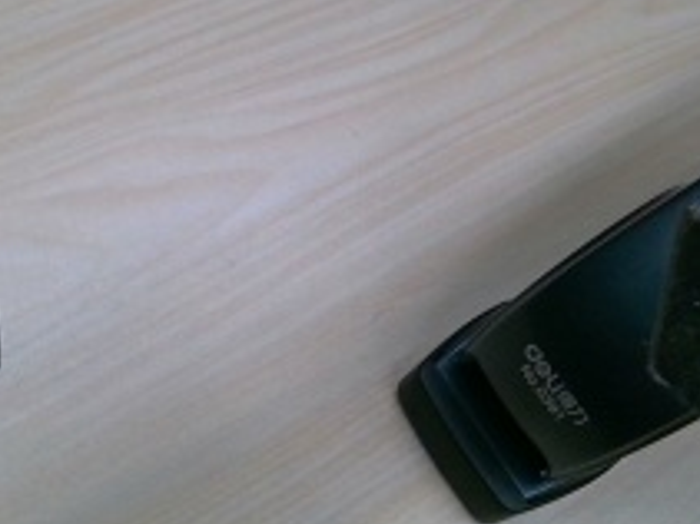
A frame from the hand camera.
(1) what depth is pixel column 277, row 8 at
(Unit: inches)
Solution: Approximately 10.7 in
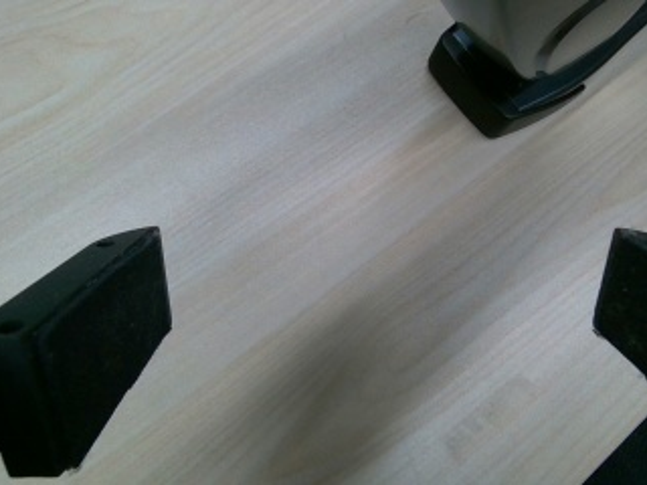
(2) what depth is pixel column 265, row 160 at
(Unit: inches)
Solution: Approximately 6.7 in
